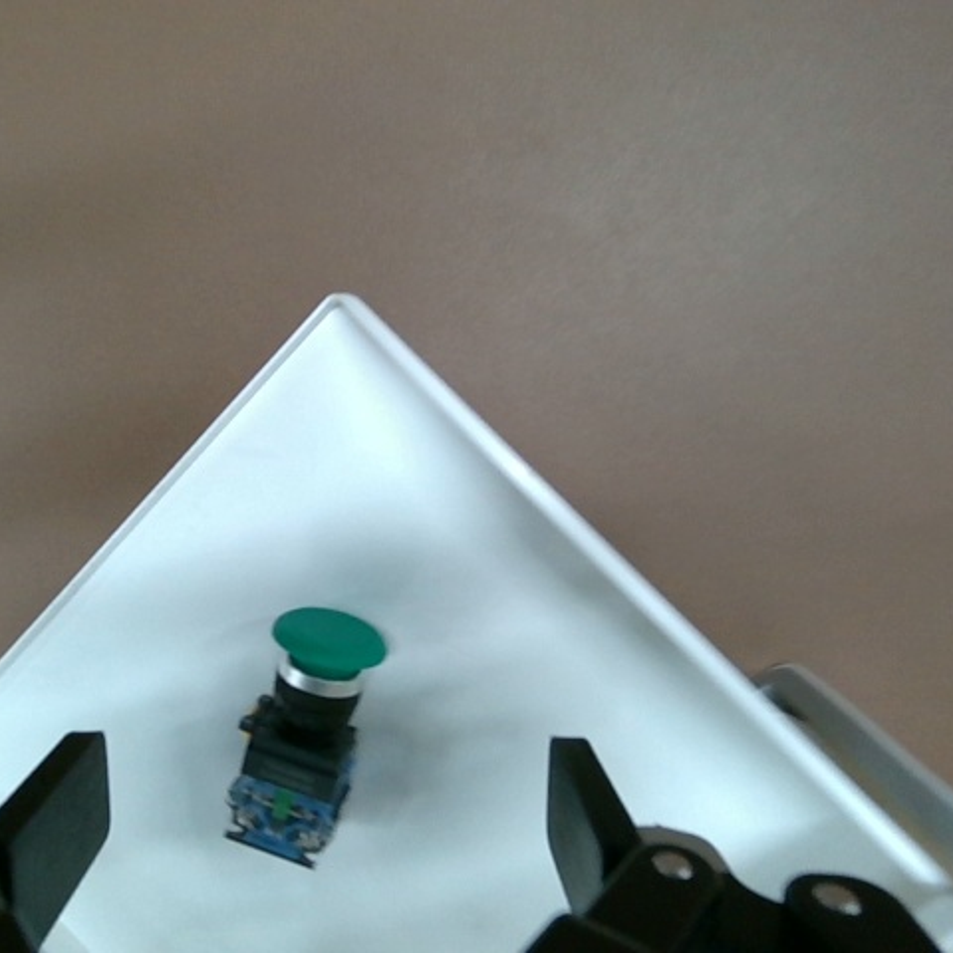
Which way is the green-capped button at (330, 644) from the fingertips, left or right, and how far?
0.7 centimeters to the left
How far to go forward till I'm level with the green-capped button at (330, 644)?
about 9.0 centimeters
